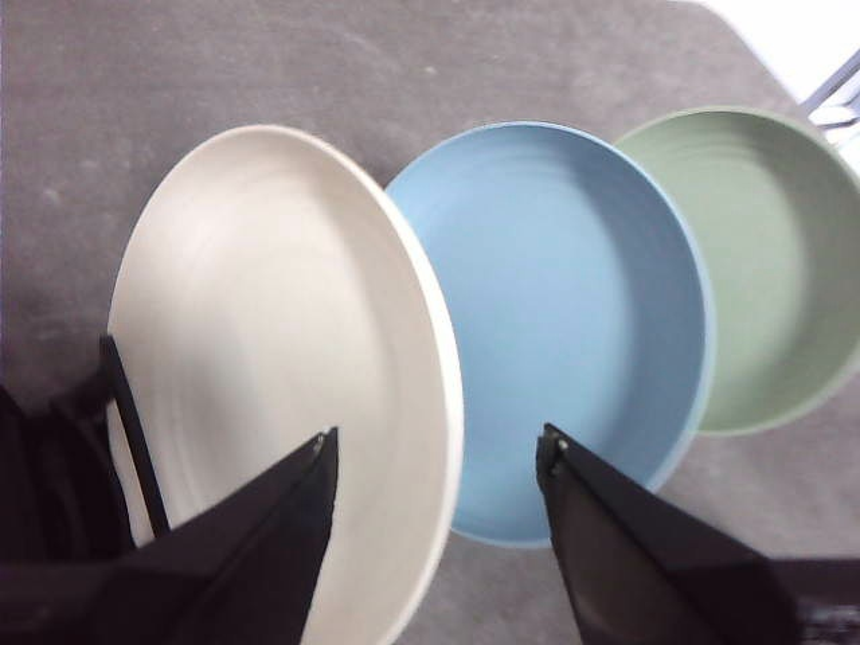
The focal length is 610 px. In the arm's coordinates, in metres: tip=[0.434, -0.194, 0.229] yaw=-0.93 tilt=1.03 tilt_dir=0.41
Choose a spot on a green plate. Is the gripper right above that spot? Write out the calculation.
Green plate: at (766, 194)
Where the gripper would land: (350, 547)
Error right in the image ≈ 0.228 m
Error up in the image ≈ 0.224 m
Image right, in the arm's axes = (cos(yaw), sin(yaw)) = (cos(-0.93), sin(-0.93)) = (0.598, -0.802)
Image up, in the arm's axes = (-sin(yaw), cos(yaw)) = (0.802, 0.598)
Move = error right × image right + error up × image up = 0.228 × (0.598, -0.802) + 0.224 × (0.802, 0.598) = (0.316, -0.049) m
Goal = tip + move = (0.434, -0.194) + (0.316, -0.049) = (0.750, -0.243) m
Distance to move = √(0.316² + (-0.049)²) = 0.320 m
Lined up (within 0.02 m)? 0.320 ≥ 0.02, so no
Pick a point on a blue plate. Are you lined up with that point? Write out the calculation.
Blue plate: at (566, 261)
Where the gripper would land: (350, 547)
Error right in the image ≈ 0.094 m
Error up in the image ≈ 0.147 m
Image right, in the arm's axes = (cos(yaw), sin(yaw)) = (cos(-0.93), sin(-0.93)) = (0.598, -0.802)
Image up, in the arm's axes = (-sin(yaw), cos(yaw)) = (0.802, 0.598)
Move = error right × image right + error up × image up = 0.094 × (0.598, -0.802) + 0.147 × (0.802, 0.598) = (0.174, 0.013) m
Goal = tip + move = (0.434, -0.194) + (0.174, 0.013) = (0.608, -0.181) m
Distance to move = √(0.174² + 0.013²) = 0.174 m
Lined up (within 0.02 m)? 0.174 ≥ 0.02, so no
